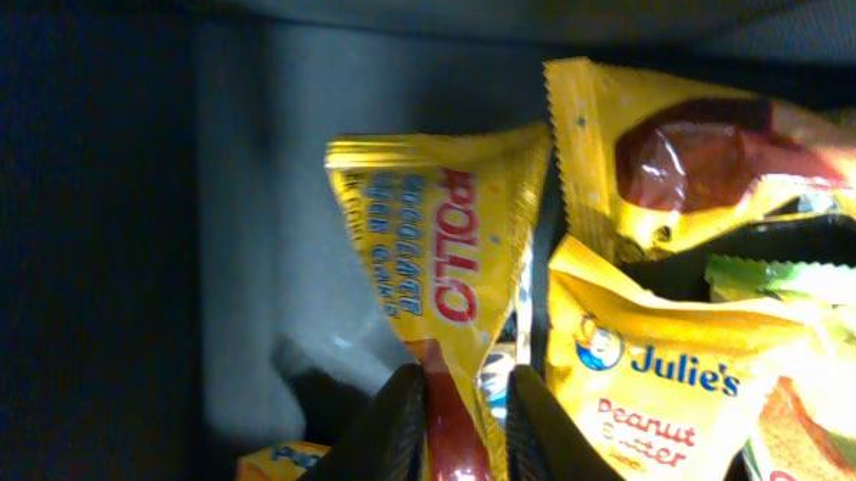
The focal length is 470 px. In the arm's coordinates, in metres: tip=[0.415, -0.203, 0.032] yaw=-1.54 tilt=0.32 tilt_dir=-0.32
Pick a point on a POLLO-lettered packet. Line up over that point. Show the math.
POLLO-lettered packet: at (431, 251)
Going straight down, the gripper lands at: (458, 388)
Error right in the picture ~ -0.005 m
Error up in the picture ~ 0.027 m
Picture right, in the arm's axes = (cos(yaw), sin(yaw)) = (cos(-1.54), sin(-1.54)) = (0.031, -1.000)
Picture up, in the arm's axes = (-sin(yaw), cos(yaw)) = (1.000, 0.031)
Move = error right * picture right + error up * picture up = -0.005 * (0.031, -1.000) + 0.027 * (1.000, 0.031) = (0.027, 0.006) m
Target = tip + move = (0.415, -0.203) + (0.027, 0.006) = (0.442, -0.197) m
Length of the move = sqrt(0.027**2 + 0.006**2) = 0.028 m
Already lined up (within 0.02 m)? 0.028 >= 0.02, so no
